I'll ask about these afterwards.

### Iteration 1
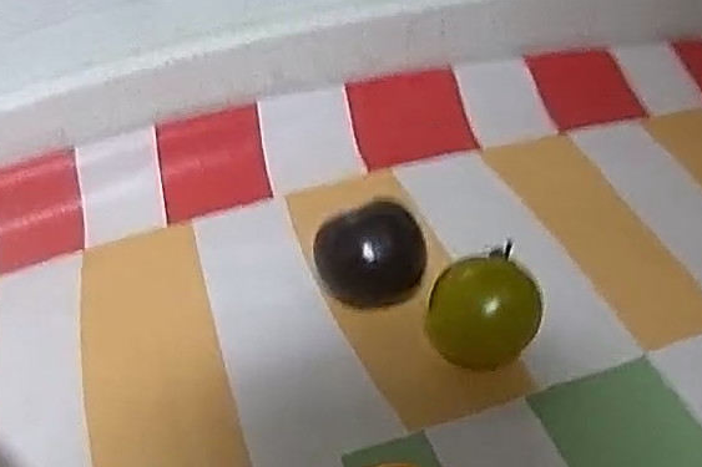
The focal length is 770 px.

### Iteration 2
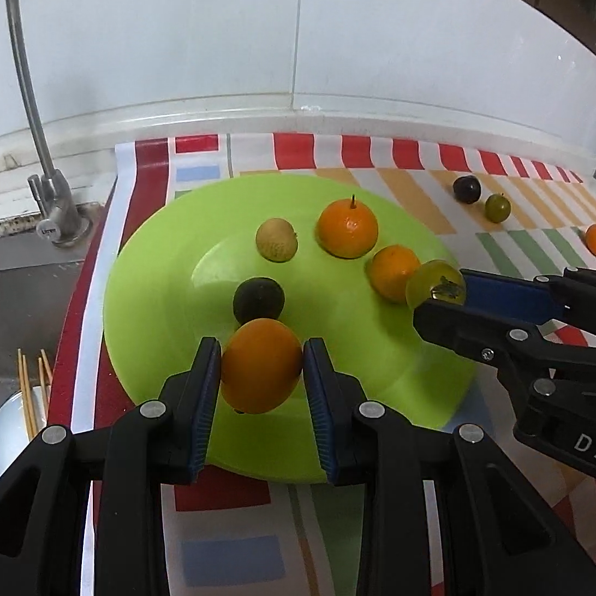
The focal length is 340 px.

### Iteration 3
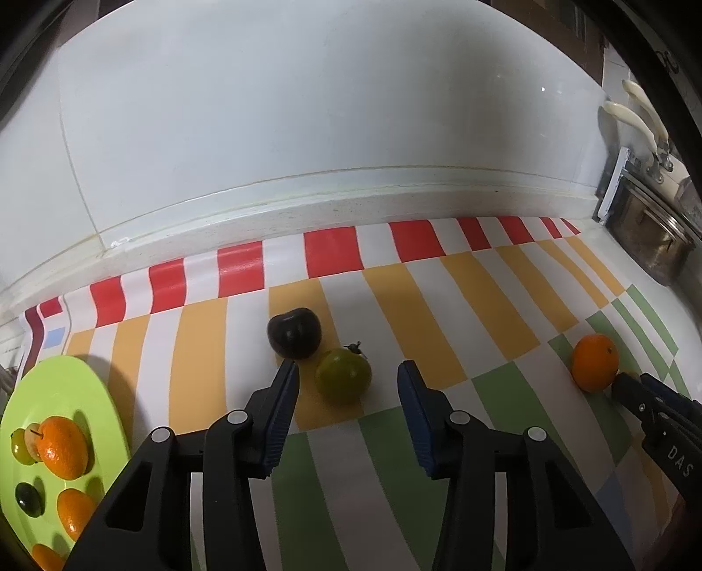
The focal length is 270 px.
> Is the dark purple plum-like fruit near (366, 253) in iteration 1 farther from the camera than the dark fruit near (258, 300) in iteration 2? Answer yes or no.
Yes.
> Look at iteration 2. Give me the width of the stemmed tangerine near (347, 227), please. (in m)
0.040 m.
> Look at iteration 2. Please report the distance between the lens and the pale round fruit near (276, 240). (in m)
0.204 m.
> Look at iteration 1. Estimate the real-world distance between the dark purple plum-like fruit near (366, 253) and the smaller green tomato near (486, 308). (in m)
0.037 m.
